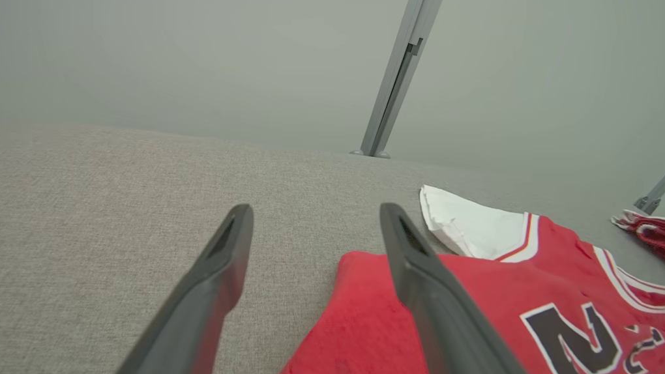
what is distance of the point at (505, 152) to the camera
(Unit: mm)
It's 835 millimeters away.
Which one is closer to the lens, the point at (591, 75) or the point at (85, 272), in this image?
The point at (85, 272) sits closer.
what depth is the point at (434, 143) at
(Unit: mm)
Roughly 785 millimeters from the viewpoint.
The point at (241, 143) is how far from the camera? (Unit: mm)
Roughly 397 millimeters from the viewpoint.
From where the camera sits, does the point at (347, 285) lie nearer than the point at (287, 160)?
Yes
